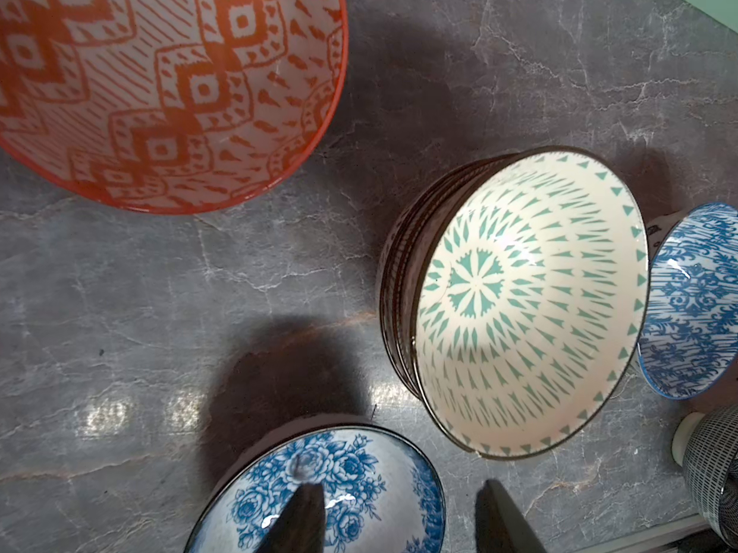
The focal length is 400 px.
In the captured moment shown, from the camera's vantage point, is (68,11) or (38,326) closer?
(68,11)

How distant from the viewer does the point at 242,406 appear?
8.37 inches

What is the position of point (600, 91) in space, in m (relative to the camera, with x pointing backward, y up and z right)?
(-0.253, 0.115, 0.154)

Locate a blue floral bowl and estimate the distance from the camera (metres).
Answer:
(357, 495), 0.228 metres

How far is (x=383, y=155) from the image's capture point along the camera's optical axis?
214mm

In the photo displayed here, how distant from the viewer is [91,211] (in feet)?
0.586

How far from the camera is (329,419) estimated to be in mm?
178

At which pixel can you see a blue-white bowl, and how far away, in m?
(699, 296), 0.277 m

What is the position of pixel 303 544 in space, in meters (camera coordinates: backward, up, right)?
(-0.078, -0.048, -0.012)

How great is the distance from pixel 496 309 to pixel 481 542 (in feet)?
0.422

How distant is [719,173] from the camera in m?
0.304

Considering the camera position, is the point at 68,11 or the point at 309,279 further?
the point at 309,279

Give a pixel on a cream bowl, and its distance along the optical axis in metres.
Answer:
[523,302], 0.204 metres

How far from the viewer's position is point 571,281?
0.191m

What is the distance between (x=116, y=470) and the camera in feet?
0.651

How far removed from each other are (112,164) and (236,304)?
79 millimetres

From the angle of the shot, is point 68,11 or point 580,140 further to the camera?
point 580,140

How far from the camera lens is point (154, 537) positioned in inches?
8.25

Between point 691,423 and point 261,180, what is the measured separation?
0.404m

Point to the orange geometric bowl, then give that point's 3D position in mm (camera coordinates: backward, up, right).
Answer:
(122, 61), at (-164, 79, -95)

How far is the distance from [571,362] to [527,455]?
0.051 metres
